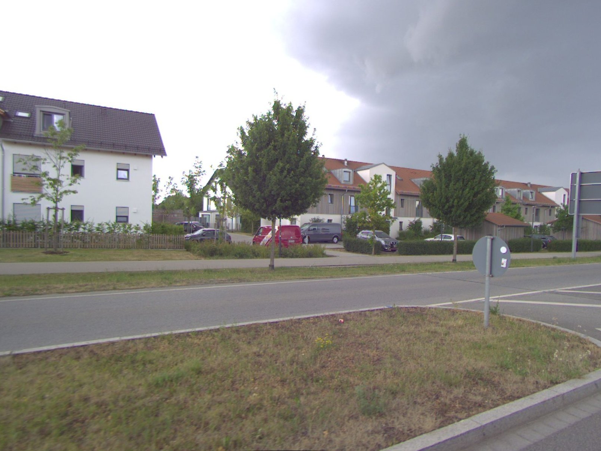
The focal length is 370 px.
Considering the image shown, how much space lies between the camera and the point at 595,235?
43.5m

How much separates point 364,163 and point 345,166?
18.7 ft

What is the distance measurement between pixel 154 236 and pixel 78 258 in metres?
7.15

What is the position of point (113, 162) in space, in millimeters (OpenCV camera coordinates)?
(-12784, -4170, 24974)

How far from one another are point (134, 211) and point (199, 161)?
8280 millimetres

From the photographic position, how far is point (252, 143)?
14.2 m

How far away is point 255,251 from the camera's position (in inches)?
858

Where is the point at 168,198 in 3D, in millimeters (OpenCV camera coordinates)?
(-14725, -2920, 40868)

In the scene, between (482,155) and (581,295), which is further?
(482,155)

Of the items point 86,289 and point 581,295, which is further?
point 581,295

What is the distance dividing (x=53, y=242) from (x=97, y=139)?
867cm

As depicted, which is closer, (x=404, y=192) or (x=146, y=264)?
(x=146, y=264)

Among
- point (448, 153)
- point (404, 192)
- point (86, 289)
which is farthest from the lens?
point (404, 192)

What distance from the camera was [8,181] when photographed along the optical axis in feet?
72.4

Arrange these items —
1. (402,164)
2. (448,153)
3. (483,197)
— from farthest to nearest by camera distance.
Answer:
(402,164), (448,153), (483,197)

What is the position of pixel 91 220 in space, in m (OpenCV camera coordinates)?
(-13.99, -0.34, 24.42)

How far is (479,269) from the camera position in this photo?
5.68 m

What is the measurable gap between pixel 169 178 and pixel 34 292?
114 feet

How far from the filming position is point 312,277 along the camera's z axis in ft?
35.1

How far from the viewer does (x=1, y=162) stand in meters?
21.8

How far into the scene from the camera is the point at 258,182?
575 inches

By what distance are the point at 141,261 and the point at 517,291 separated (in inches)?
542

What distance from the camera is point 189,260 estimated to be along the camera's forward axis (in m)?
16.8
